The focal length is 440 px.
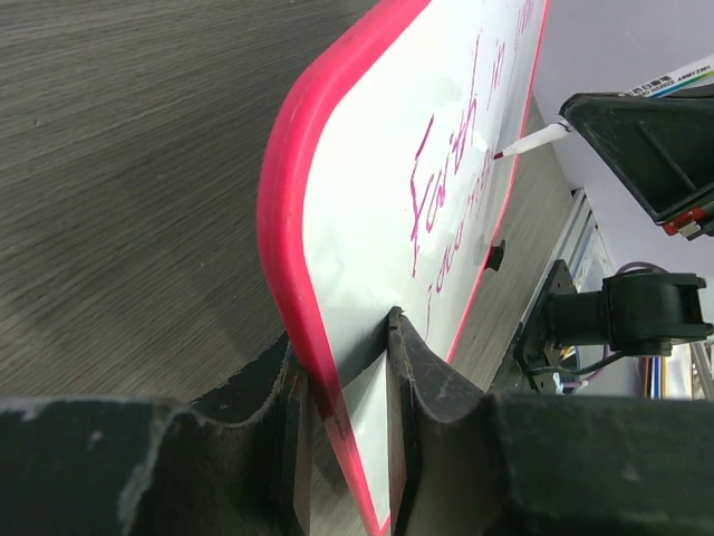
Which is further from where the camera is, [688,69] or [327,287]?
[688,69]

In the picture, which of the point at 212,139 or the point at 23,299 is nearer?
the point at 23,299

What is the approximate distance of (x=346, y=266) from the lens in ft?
0.325

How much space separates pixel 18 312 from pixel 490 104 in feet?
0.752

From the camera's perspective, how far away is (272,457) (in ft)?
0.210

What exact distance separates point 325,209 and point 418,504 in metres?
0.053

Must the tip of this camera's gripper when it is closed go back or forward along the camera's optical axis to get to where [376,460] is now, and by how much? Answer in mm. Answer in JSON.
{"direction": "forward", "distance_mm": 34}

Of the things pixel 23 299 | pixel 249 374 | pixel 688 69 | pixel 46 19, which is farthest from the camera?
pixel 688 69

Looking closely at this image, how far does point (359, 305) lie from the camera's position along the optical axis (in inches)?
4.51

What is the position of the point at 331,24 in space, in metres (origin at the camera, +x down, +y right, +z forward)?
(-0.191, -0.020, 0.337)

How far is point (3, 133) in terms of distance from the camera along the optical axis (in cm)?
18.0

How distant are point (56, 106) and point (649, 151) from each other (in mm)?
299

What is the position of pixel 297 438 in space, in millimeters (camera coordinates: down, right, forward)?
(32, -12, 84)

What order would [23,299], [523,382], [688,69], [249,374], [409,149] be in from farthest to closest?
[523,382] → [688,69] → [23,299] → [409,149] → [249,374]

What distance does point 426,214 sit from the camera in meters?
0.156

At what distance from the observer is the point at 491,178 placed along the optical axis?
0.295 meters

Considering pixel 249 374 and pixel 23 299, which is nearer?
pixel 249 374

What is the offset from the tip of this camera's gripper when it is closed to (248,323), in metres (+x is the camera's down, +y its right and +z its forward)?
(0.012, -0.059, 0.099)

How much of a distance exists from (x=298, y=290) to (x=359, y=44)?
0.046 meters

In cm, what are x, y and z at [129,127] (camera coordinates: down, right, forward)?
(-7.1, -11.4, 21.7)

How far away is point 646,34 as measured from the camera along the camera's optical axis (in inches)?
22.32

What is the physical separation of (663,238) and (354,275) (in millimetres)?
787

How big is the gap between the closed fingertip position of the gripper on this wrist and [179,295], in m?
0.115

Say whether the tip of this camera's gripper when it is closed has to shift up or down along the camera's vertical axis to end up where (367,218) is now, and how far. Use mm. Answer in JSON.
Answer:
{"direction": "up", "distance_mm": 30}

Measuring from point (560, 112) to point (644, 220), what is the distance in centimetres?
57.6

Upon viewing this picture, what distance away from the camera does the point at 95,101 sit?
207mm

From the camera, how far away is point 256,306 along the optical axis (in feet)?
0.833
